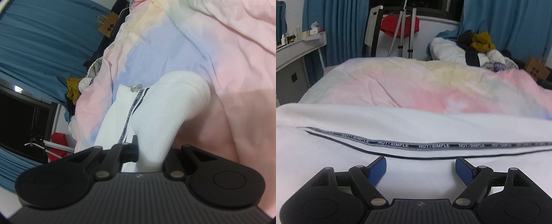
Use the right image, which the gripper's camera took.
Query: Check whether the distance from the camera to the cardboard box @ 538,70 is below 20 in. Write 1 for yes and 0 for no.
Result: 0
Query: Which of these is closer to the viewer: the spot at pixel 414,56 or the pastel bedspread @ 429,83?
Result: It's the pastel bedspread @ 429,83.
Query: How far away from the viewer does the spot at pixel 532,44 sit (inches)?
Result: It's roughly 54 in from the lens.
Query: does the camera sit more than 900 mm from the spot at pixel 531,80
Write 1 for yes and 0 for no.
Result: 0
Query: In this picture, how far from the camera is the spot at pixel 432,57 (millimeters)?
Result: Roughly 1232 mm.
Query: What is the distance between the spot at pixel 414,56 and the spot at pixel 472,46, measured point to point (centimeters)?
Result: I get 71 cm.
